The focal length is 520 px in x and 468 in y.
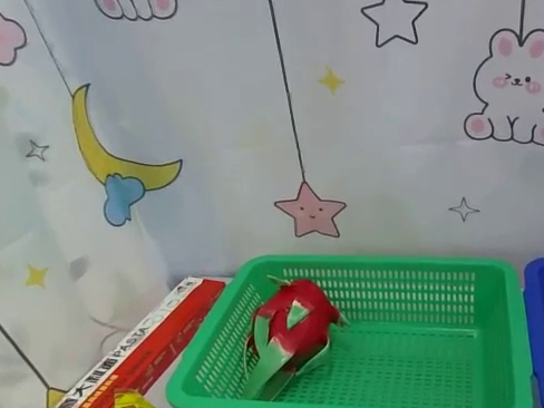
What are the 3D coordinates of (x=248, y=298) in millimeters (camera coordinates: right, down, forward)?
(-29, 131, 668)

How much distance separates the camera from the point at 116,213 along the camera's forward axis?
2.483ft

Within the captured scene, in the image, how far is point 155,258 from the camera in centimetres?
86.0

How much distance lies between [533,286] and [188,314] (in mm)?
459

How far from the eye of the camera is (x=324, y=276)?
0.678 meters

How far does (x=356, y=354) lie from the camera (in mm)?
633

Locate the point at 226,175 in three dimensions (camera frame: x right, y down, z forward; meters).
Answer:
(-0.059, -0.041, 0.753)

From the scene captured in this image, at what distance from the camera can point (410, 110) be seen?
2.001ft

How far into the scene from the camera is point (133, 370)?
2.139ft

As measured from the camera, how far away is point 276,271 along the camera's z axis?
684 mm

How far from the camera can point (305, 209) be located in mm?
737

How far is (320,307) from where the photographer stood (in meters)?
0.612

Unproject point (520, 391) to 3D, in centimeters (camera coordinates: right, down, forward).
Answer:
(21.7, 18.3, 41.7)

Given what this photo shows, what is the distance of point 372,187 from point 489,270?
0.644 ft

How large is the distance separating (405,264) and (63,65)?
48.8 centimetres
